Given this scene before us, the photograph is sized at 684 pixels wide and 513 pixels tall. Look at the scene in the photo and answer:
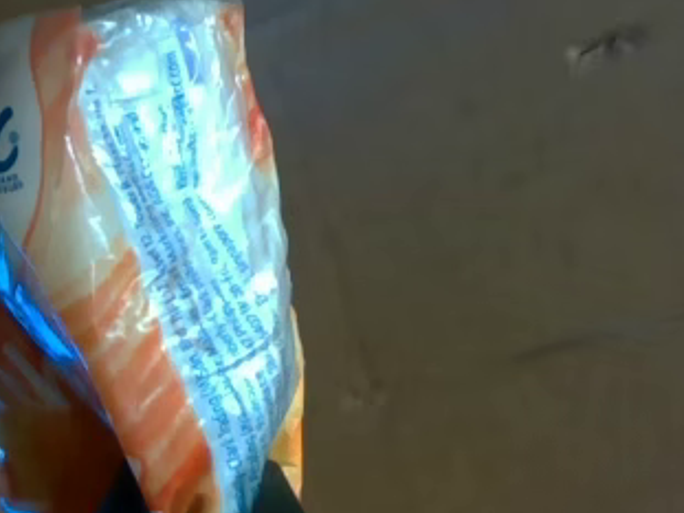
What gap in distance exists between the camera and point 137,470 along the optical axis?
0.07 metres

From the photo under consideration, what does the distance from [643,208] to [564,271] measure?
2.9 centimetres

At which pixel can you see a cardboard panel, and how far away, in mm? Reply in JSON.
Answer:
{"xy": [625, 128], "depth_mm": 209}

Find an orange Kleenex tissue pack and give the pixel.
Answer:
(152, 219)

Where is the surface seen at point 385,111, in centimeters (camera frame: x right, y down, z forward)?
(1.2, -4.2, 20.9)

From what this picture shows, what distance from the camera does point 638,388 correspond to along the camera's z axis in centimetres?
26.1

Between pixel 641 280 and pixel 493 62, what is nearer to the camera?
pixel 493 62

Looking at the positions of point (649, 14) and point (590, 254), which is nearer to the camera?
point (649, 14)

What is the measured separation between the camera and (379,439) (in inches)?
11.15

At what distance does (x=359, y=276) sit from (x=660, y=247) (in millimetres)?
89

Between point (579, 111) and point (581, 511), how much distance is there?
0.17m

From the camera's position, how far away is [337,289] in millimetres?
245

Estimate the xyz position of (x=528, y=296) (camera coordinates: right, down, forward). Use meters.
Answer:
(0.058, 0.012, 0.242)

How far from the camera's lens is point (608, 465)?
282 millimetres

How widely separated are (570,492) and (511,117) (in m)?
0.16

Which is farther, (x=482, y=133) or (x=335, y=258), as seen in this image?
(x=335, y=258)

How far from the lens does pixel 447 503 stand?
0.986ft

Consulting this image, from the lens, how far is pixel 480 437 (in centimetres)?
27.9

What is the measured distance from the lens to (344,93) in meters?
0.21
